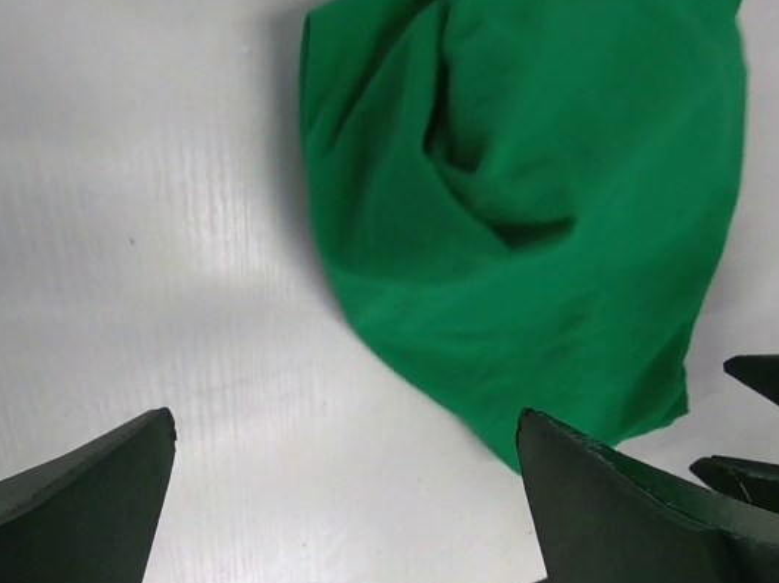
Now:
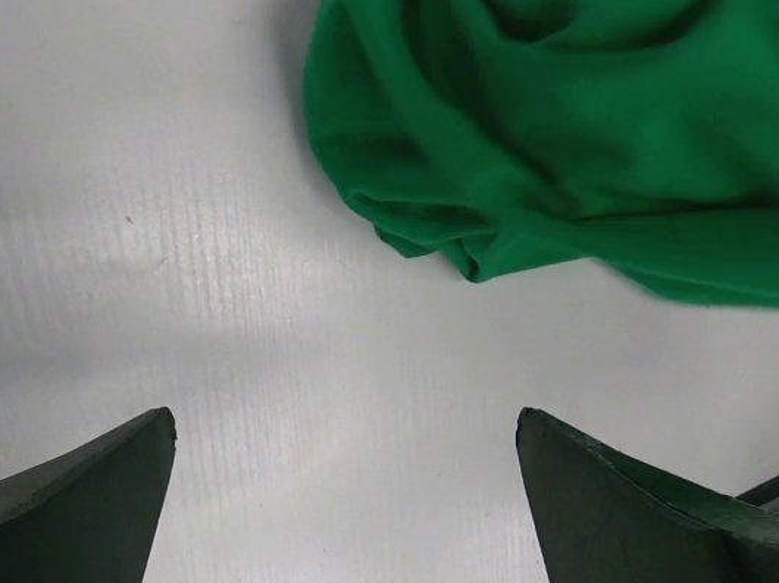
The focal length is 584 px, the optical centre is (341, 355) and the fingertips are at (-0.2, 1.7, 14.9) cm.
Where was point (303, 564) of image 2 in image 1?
[282, 557]
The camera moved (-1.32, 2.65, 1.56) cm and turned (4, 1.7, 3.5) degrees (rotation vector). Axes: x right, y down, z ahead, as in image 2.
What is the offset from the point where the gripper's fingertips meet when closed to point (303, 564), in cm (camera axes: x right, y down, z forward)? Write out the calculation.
In image 1: (282, 557)
Lens distortion: small
Corrected for the turn = (282, 557) rotated by (-4, -1.7, -3.5) degrees = (277, 608)
Shift in y = 608 − 564 = 44 px
Pixels from centre = 608 − 355 = 253 px
Depth = (focal length × move down − pixels from centre × move ahead) ÷ shift = (584 × 2.65 − 253 × 1.56) ÷ 44 = (1547.6 − 394.68) ÷ 44 = 1152.92 ÷ 44 = 26.2 cm
Right of the camera = (x − centre x) × depth ÷ focal length = (303 − 341) × 26.2 ÷ 584 = -1.7 cm
Down from the camera = (y − centre y) × depth ÷ focal length = (564 − 355) × 26.2 ÷ 584 = 9.4 cm
From the fingertips = (right, down, depth) − fingertips = (-1.7, 9.4, 26.2) − (-0.2, 1.7, 14.9) = (-1.5, 7.7, 11.3) cm
Between the fingers? no
